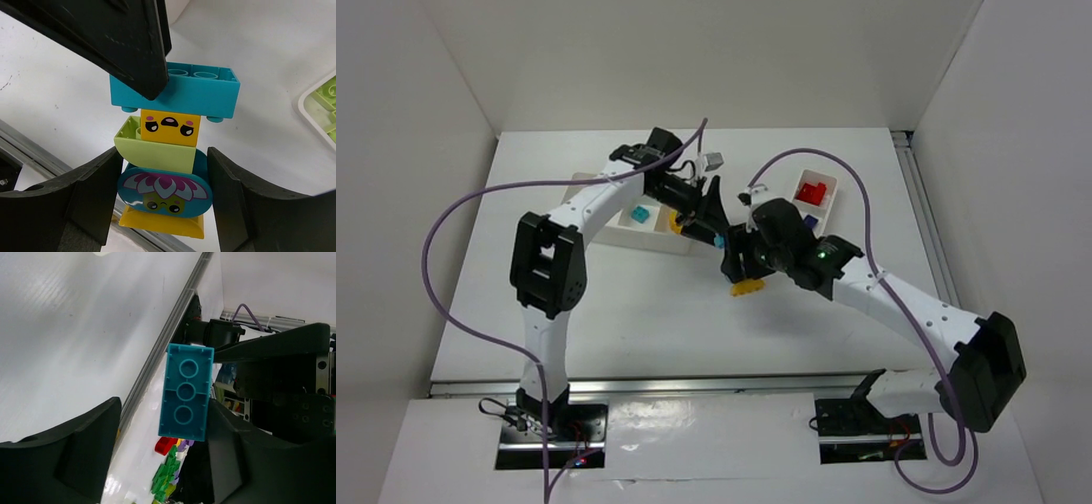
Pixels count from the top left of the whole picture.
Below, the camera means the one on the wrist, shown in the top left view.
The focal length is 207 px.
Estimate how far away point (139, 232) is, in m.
0.335
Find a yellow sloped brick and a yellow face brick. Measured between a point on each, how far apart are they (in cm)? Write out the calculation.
Yellow sloped brick: pixel (163, 226), depth ≈ 14.5 cm
Yellow face brick: pixel (170, 126), depth ≈ 11.2 cm
Offset in the image plane ≈ 7.1 cm
Depth offset = 14.5 − 11.2 = 3.3 cm
Straight-line distance = √(offset in the image plane² + depth offset²) = √(7.1² + 3.3²) = 7.8 cm
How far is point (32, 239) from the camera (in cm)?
5.9
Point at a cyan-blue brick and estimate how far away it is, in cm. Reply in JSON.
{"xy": [181, 91], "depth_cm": 10.3}
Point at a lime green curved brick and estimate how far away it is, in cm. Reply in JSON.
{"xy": [158, 154], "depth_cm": 12.0}
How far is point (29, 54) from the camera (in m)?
0.371
